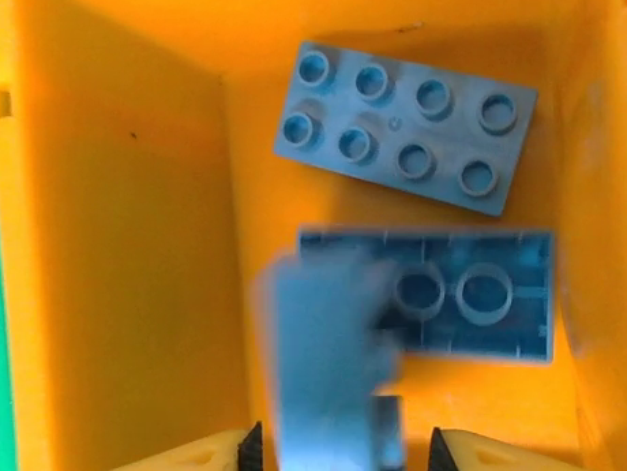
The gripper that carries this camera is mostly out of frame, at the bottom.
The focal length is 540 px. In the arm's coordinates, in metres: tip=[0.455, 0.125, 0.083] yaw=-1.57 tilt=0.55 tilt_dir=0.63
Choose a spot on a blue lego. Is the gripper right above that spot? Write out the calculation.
Blue lego: at (340, 451)
Going straight down, the gripper lands at: (357, 443)
Gap right in the image ≈ -0.004 m
Gap up in the image ≈ -0.002 m
Image right, in the arm's axes = (cos(yaw), sin(yaw)) = (cos(-1.57), sin(-1.57)) = (0.001, -1.000)
Image up, in the arm's axes = (-sin(yaw), cos(yaw)) = (1.000, 0.001)
Move = gap right × image right + gap up × image up = -0.004 × (0.001, -1.000) + (-0.002) × (1.000, 0.001) = (-0.002, 0.004) m
New position = tip + move = (0.455, 0.125) + (-0.002, 0.004) = (0.453, 0.129) m
Distance to move = √((-0.002)² + 0.004²) = 0.004 m
Lined up (within 0.02 m)? 0.004 < 0.02, so yes
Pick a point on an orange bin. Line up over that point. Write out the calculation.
Orange bin: at (141, 41)
Going straight down, the gripper lands at: (357, 443)
Gap right in the image ≈ -0.060 m
Gap up in the image ≈ 0.086 m
Image right, in the arm's axes = (cos(yaw), sin(yaw)) = (cos(-1.57), sin(-1.57)) = (0.001, -1.000)
Image up, in the arm's axes = (-sin(yaw), cos(yaw)) = (1.000, 0.001)
Move = gap right × image right + gap up × image up = -0.060 × (0.001, -1.000) + 0.086 × (1.000, 0.001) = (0.086, 0.060) m
New position = tip + move = (0.455, 0.125) + (0.086, 0.060) = (0.541, 0.185) m
Distance to move = √(0.086² + 0.060²) = 0.105 m
Lined up to begin with (within 0.02 m)? 0.105 ≥ 0.02, so no
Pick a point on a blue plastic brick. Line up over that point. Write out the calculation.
Blue plastic brick: at (419, 130)
Going straight down, the gripper lands at: (357, 443)
Gap right in the image ≈ 0.003 m
Gap up in the image ≈ 0.065 m
Image right, in the arm's axes = (cos(yaw), sin(yaw)) = (cos(-1.57), sin(-1.57)) = (0.001, -1.000)
Image up, in the arm's axes = (-sin(yaw), cos(yaw)) = (1.000, 0.001)
Move = gap right × image right + gap up × image up = 0.003 × (0.001, -1.000) + 0.065 × (1.000, 0.001) = (0.065, -0.003) m
New position = tip + move = (0.455, 0.125) + (0.065, -0.003) = (0.520, 0.122) m
Distance to move = √(0.065² + (-0.003)²) = 0.065 m
Lined up to begin with (within 0.02 m)? 0.065 ≥ 0.02, so no
